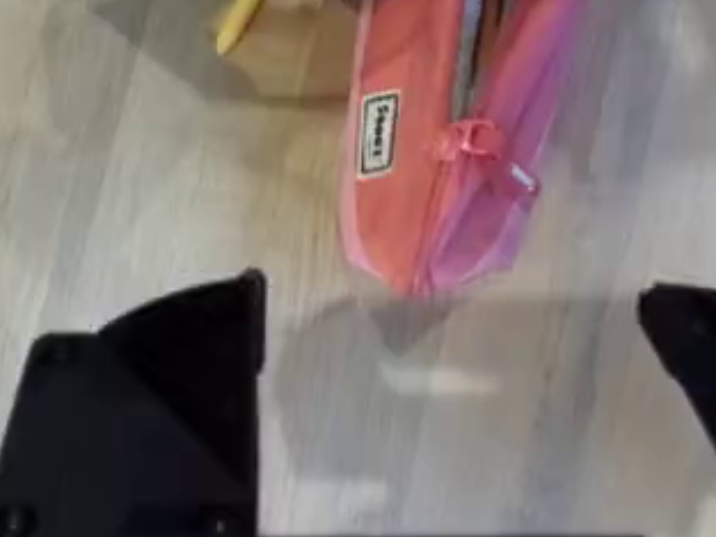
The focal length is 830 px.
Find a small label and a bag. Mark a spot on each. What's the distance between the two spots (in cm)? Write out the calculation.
Small label: pixel (380, 103), depth ≈ 33.1 cm
Bag: pixel (458, 74), depth ≈ 30.7 cm
Offset in the image plane ≈ 2.6 cm
Depth offset = 33.1 − 30.7 = 2.4 cm
Total distance = √(offset in the image plane² + depth offset²) = √(2.6² + 2.4²) = 3.5 cm
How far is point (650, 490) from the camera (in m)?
0.346
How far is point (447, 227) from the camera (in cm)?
32.3
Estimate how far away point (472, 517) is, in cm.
36.1
